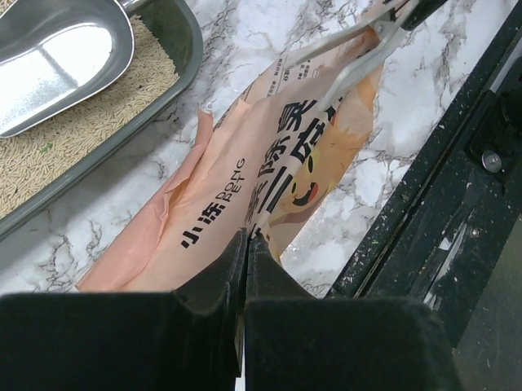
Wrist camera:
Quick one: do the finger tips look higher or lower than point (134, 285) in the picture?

Higher

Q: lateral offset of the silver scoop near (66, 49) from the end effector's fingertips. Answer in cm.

Left 15.9 cm

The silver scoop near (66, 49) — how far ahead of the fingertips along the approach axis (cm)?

18.6 cm

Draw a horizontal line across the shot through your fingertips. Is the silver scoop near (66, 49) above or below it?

Above

